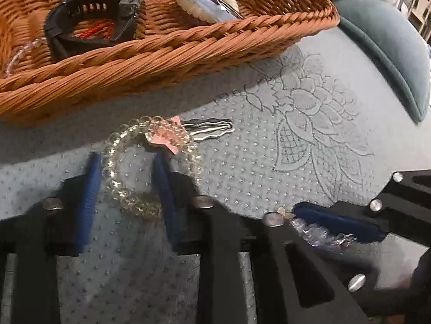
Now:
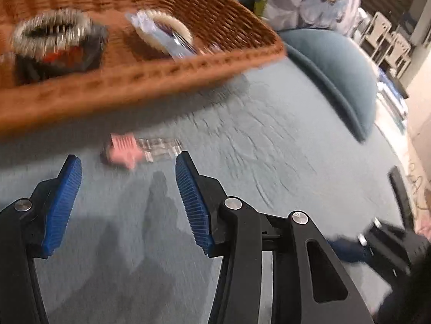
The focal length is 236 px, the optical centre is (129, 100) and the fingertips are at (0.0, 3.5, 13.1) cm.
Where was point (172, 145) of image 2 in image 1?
[222, 125]
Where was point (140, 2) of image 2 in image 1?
out of view
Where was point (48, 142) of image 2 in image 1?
[84, 126]
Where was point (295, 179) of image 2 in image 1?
[354, 162]
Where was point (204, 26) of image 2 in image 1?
out of view
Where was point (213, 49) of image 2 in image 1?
[262, 19]
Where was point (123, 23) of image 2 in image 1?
out of view
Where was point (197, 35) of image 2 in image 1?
[246, 6]
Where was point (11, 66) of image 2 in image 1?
[46, 49]
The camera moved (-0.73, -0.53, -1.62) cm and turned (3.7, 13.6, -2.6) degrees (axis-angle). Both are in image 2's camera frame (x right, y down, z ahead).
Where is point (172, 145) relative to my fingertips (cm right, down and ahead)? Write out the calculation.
In image 1: (222, 125)
Lens distortion: too large to triangulate
Depth ≈ 16.2 cm
Right of the camera = (x - centre x) · depth / focal length = (172 - 129) · 16.2 / 236 = 3.0 cm
Down from the camera = (y - centre y) · depth / focal length = (145 - 100) · 16.2 / 236 = 3.1 cm
From the fingertips = (right, down, depth) - fingertips = (3.0, 3.1, 16.2) - (0.0, 3.5, 13.1) = (3.0, -0.4, 3.1) cm
Between the fingers? no
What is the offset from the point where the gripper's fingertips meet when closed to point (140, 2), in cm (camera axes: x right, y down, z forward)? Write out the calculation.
In image 1: out of view, so can't triangulate
Depth ≈ 27.3 cm
Right of the camera ≈ 1.3 cm
Down from the camera ≈ -12.0 cm
From the fingertips = (right, down, depth) - fingertips = (1.3, -12.0, 27.3) - (0.0, 3.5, 13.1) = (1.3, -15.5, 14.2) cm
Between the fingers? no
